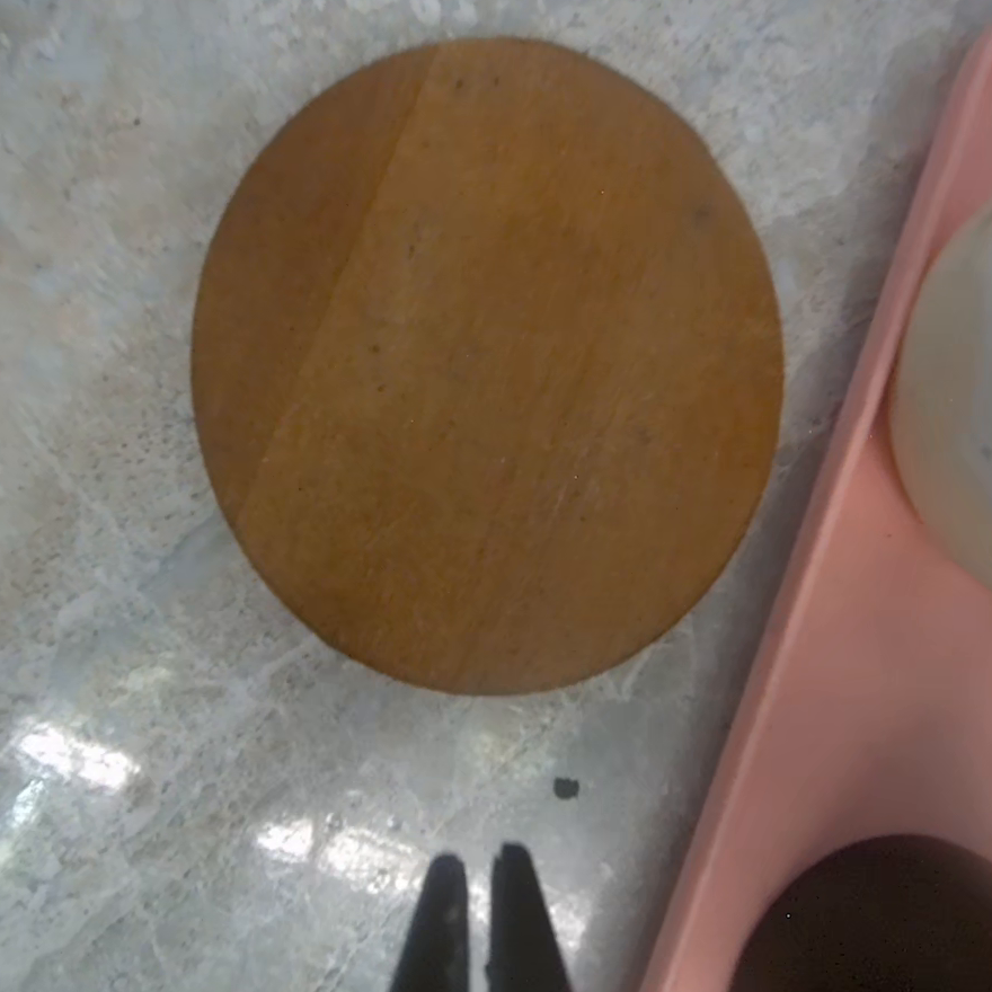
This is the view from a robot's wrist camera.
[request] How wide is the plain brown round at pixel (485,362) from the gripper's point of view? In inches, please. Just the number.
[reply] 4.3
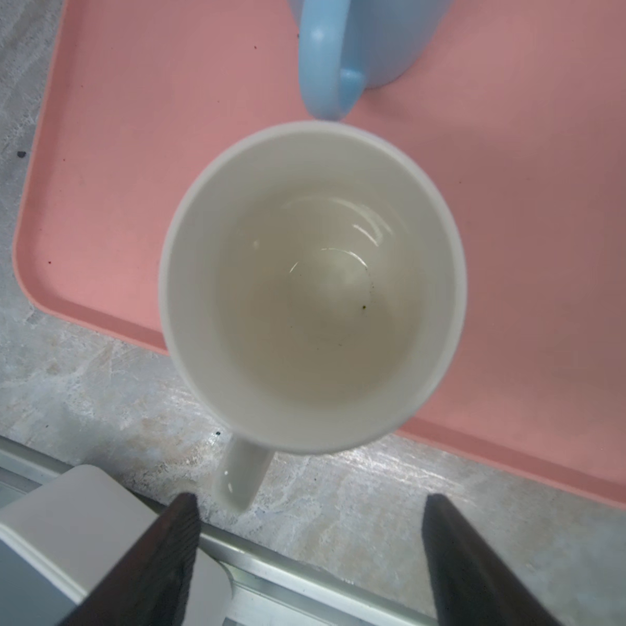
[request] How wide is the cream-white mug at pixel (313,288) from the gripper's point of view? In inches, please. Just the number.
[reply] 3.2
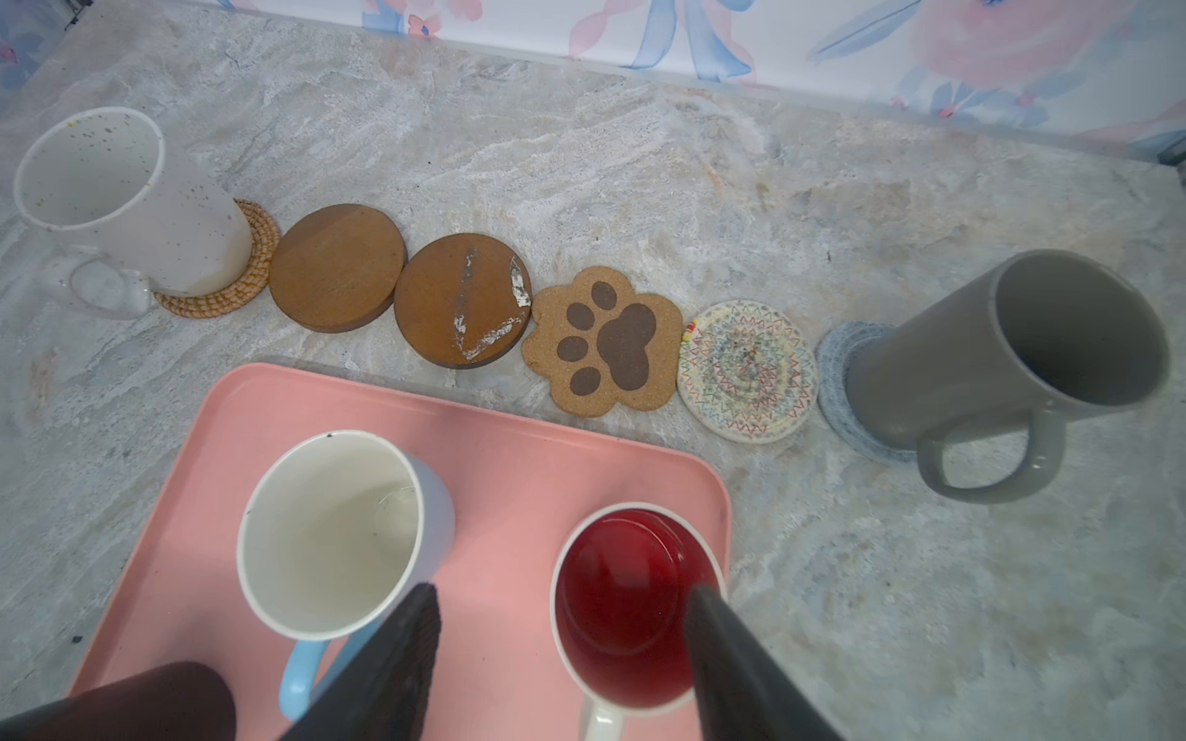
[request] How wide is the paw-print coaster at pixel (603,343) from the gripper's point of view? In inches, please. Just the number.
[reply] 4.7
